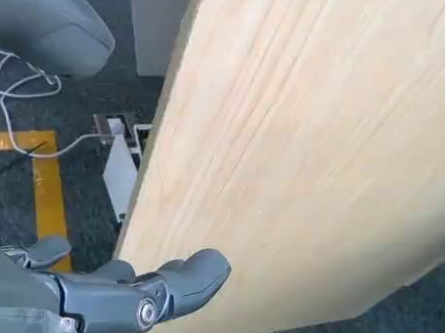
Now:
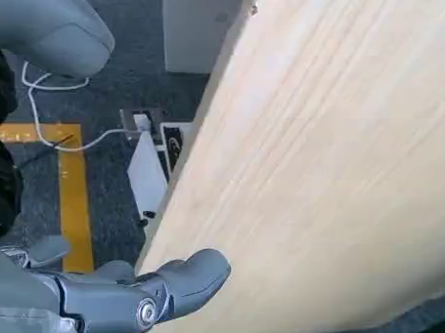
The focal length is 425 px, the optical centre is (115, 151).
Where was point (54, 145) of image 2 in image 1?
[28, 153]
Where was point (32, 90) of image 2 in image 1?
[4, 98]
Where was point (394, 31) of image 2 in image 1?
[345, 13]
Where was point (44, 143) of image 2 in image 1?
[18, 150]
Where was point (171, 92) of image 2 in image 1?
[144, 95]
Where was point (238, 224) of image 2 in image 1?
[209, 217]
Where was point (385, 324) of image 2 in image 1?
[362, 314]
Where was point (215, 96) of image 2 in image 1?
[174, 84]
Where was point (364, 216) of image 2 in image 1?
[332, 204]
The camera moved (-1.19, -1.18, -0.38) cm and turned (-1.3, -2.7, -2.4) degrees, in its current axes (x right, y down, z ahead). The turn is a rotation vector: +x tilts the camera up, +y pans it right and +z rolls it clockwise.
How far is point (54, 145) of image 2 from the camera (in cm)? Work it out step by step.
In image 1: (28, 153)
Lens distortion: small
With the camera's turn undone = (28, 153) rotated by (1.3, 2.7, 2.4) degrees = (49, 140)
Parallax in x = 49 - 54 = -5 px, too small to triangulate
Depth by eye ~ 98.8 cm
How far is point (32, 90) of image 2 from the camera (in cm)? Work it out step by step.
In image 1: (4, 98)
Lens distortion: small
With the camera's turn undone = (4, 98) rotated by (1.3, 2.7, 2.4) degrees = (27, 85)
Parallax in x = 27 - 32 = -5 px, too small to triangulate
Depth by eye ~ 108.9 cm
